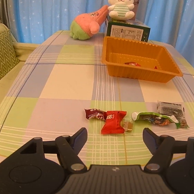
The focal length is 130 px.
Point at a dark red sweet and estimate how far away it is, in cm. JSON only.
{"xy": [94, 114], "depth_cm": 28.4}
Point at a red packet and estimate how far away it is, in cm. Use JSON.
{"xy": [112, 122], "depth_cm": 26.5}
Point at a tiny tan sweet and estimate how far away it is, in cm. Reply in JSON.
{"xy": [128, 125], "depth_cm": 28.1}
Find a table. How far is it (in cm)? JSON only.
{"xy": [67, 86], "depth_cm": 35.4}
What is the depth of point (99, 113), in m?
0.286
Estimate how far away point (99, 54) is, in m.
0.512
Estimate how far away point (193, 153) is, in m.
0.065
